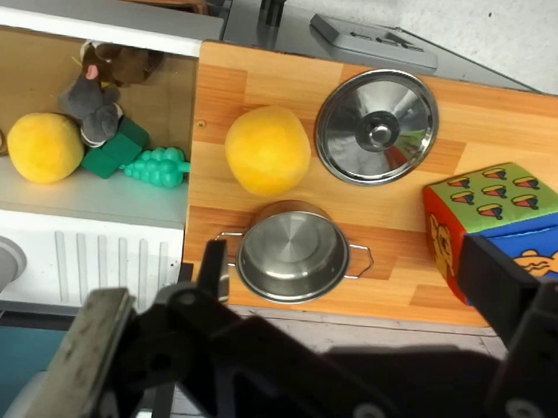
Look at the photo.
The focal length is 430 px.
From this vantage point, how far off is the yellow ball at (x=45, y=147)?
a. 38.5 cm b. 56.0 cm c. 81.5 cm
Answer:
a
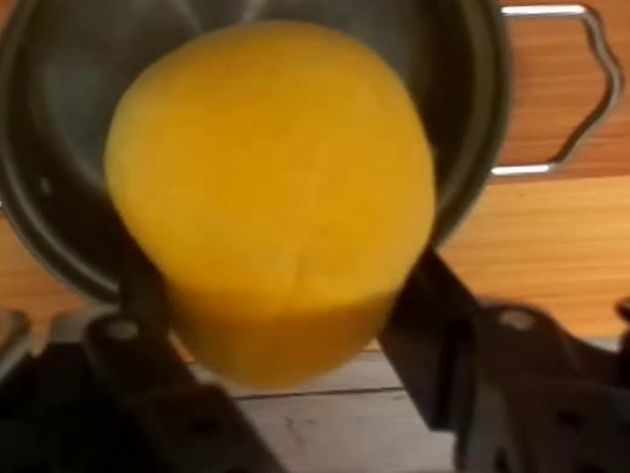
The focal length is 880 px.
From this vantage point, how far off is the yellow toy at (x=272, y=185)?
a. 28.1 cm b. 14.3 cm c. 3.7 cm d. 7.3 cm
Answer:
b
